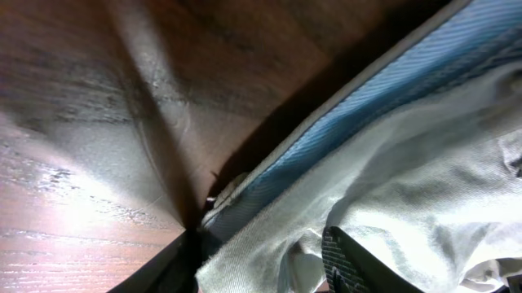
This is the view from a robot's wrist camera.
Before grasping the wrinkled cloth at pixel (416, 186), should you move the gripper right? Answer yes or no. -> Yes.
